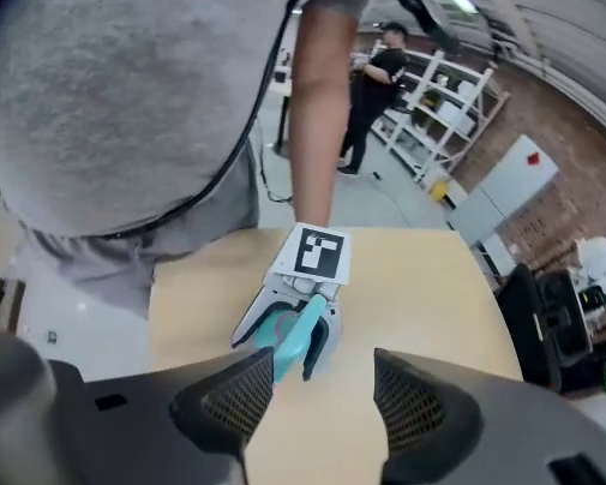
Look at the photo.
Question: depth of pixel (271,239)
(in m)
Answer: 0.415 m

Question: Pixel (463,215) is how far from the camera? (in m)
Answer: 1.835 m

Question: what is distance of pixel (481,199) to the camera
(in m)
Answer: 1.577 m

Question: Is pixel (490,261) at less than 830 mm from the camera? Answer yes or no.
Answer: no

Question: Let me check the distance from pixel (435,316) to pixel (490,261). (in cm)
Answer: 281.5 cm

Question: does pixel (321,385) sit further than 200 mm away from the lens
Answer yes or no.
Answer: yes

